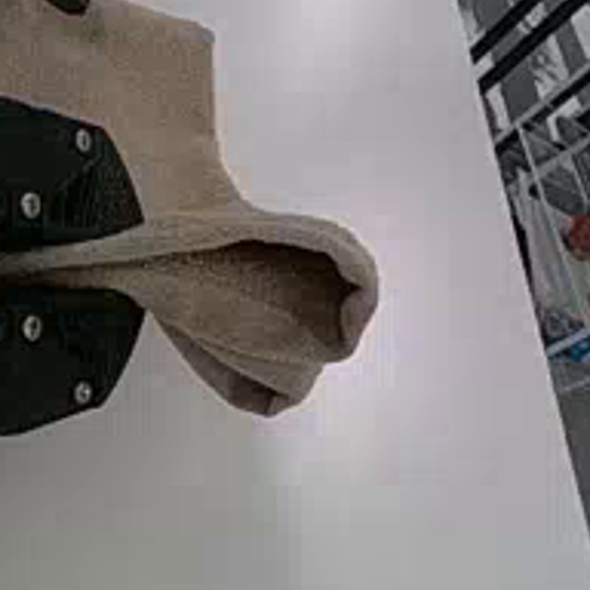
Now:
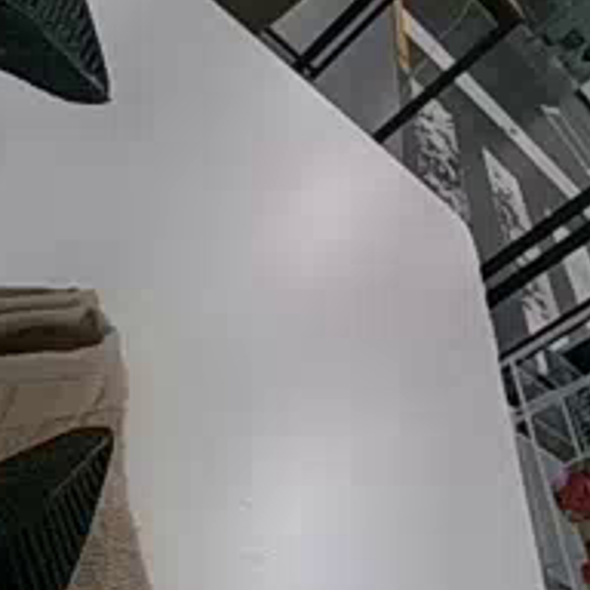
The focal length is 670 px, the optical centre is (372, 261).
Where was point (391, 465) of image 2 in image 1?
[382, 157]
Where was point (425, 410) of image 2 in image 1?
[410, 120]
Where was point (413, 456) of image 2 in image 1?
[400, 152]
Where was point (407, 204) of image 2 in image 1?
out of view
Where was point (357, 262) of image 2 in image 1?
[339, 3]
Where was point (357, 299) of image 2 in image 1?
[341, 33]
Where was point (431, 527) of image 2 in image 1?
[419, 200]
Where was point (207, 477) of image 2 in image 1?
[233, 155]
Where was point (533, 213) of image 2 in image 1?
out of view
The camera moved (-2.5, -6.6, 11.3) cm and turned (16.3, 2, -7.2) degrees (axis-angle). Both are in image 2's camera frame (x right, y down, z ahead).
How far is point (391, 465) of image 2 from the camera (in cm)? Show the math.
Match in image 1: (382, 157)
Lens distortion: small
With the camera's turn undone = (382, 157) rotated by (-16.3, -2, 7.2) degrees = (359, 349)
Parallax in y = 349 - 465 = -116 px
Pixels from centre = 349 - 261 = 88 px
Depth = (focal length * move down - pixels from centre * move ahead) / parallax = (670 * (-6.6) - 88 * 11.3) / (-116) = (-4422 - 994.4) / (-116) = -5416.4 / (-116) = 46.7 cm
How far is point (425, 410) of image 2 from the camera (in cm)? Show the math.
Match in image 1: (410, 120)
Lens distortion: small
With the camera's turn undone = (410, 120) rotated by (-16.3, -2, 7.2) degrees = (391, 317)
Parallax in y = 317 - 410 = -93 px
Pixels from centre = 317 - 261 = 56 px
Depth = (focal length * move down - pixels from centre * move ahead) / parallax = (670 * (-6.6) - 56 * 11.3) / (-93) = (-4422 - 632.8) / (-93) = -5054.8 / (-93) = 54.4 cm
